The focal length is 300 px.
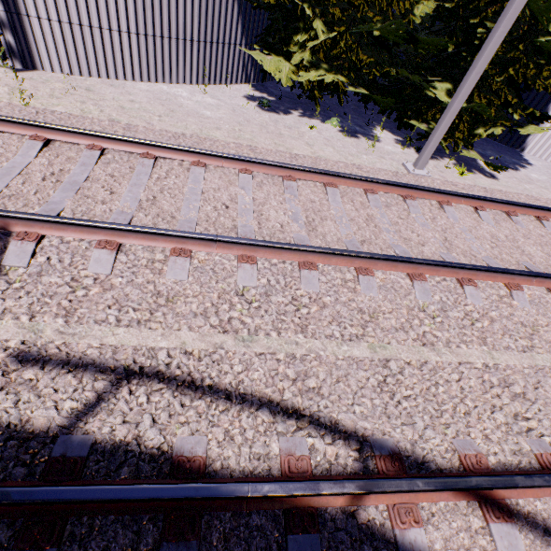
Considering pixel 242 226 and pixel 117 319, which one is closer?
pixel 117 319

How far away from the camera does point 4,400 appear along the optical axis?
2152mm

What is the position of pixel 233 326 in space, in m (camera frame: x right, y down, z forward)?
(-0.45, 0.53, 3.12)

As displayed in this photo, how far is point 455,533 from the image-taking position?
88.1 inches

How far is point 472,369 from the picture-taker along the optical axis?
11.2ft

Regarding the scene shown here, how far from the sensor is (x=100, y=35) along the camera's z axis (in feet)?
20.7

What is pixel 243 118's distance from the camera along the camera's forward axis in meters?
7.08

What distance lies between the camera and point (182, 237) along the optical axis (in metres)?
3.40

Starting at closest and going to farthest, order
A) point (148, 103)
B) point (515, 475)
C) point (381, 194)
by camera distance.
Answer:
1. point (515, 475)
2. point (381, 194)
3. point (148, 103)

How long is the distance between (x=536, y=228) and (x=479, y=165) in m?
3.20

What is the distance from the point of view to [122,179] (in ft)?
13.7

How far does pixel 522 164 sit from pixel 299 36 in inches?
304

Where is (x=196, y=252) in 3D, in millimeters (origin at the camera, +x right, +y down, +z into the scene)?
(-945, -276, 3515)

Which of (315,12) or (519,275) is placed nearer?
(519,275)

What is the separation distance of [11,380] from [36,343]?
357mm

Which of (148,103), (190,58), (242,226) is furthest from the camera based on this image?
(190,58)

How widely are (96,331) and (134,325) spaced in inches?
12.9

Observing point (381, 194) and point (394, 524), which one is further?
point (381, 194)

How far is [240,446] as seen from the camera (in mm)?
2270

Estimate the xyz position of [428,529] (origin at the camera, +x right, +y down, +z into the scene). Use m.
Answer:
(1.08, 1.81, 2.22)

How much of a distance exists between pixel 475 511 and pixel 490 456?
51cm

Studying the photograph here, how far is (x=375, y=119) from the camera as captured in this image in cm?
934

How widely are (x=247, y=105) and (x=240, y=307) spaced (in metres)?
6.58
